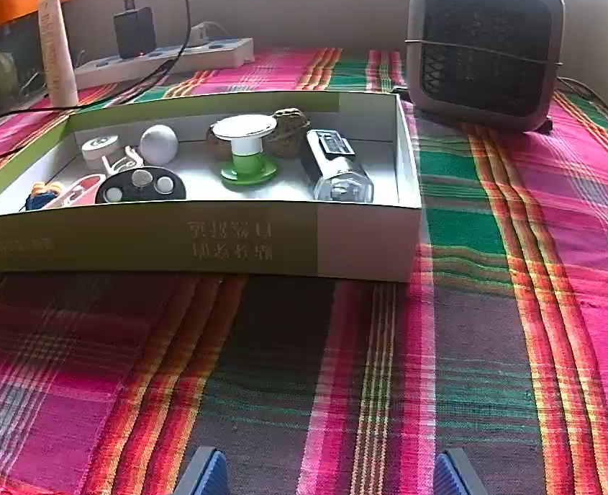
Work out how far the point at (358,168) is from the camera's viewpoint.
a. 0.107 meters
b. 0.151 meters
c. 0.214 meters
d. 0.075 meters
c
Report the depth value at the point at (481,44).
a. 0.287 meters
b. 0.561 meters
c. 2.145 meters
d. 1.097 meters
a
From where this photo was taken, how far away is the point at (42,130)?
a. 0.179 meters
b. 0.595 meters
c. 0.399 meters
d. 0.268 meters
c
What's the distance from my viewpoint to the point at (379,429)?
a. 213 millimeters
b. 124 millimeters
b
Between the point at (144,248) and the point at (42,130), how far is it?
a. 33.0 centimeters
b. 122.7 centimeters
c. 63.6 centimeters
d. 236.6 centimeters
a
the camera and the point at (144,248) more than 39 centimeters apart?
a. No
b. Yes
a
